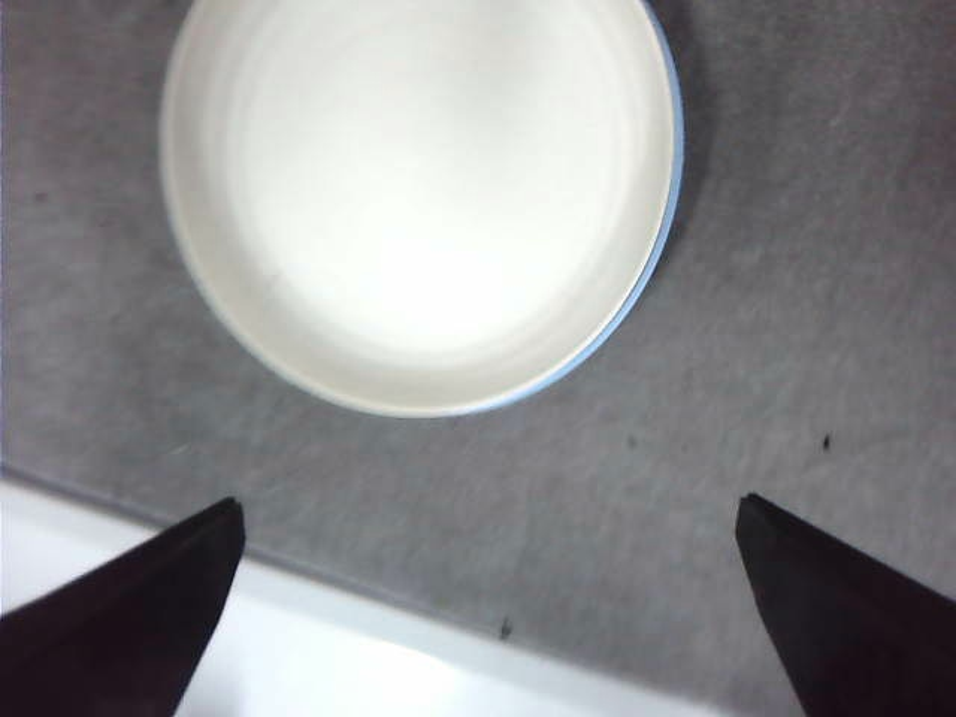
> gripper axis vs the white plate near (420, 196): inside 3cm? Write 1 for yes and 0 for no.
0
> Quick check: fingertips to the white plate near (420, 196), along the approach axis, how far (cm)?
19.1cm ahead.
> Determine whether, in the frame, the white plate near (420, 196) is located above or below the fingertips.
In the frame, the white plate near (420, 196) is above the fingertips.
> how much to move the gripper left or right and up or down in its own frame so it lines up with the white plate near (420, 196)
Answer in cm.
The gripper should go 3.0cm left and 3.2cm up.
